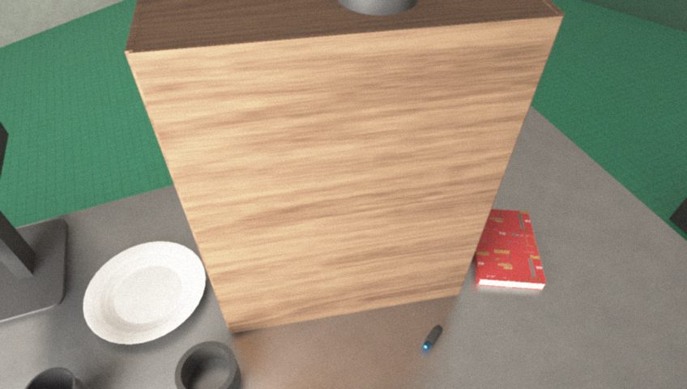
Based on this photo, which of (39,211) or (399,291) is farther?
(39,211)

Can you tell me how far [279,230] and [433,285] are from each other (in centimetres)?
33.3

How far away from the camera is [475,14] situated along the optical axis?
46.5cm

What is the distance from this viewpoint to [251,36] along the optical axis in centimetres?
43.2

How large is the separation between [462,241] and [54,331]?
717mm

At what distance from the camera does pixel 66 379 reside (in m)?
0.695

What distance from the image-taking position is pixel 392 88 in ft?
1.612

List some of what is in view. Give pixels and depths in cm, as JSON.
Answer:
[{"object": "plate", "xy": [144, 292], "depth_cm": 85.7}, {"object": "plug", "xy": [432, 337], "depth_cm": 78.9}, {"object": "book", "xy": [509, 252], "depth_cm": 90.7}]

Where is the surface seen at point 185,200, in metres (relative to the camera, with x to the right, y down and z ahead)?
(-0.190, 0.007, 0.554)

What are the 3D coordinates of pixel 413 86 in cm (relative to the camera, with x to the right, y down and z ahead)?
(7.5, -11.6, 49.4)

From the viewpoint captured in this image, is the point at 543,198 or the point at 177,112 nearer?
the point at 177,112

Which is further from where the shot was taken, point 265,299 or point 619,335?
point 619,335

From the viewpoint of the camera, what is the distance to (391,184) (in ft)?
1.978

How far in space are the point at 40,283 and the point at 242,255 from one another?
1.564 ft

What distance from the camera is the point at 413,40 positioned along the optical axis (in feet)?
1.487

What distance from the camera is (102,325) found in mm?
800

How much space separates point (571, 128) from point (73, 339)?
2538 millimetres

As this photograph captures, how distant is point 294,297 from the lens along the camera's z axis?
0.761 meters
